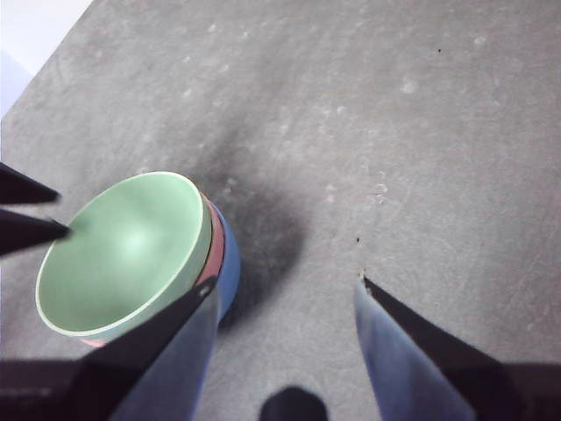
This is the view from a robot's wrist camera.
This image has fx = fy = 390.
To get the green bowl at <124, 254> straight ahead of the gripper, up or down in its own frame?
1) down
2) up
1)

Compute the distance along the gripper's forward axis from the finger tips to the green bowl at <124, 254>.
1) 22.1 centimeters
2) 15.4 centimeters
1)

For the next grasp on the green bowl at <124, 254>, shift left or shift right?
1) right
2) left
2)

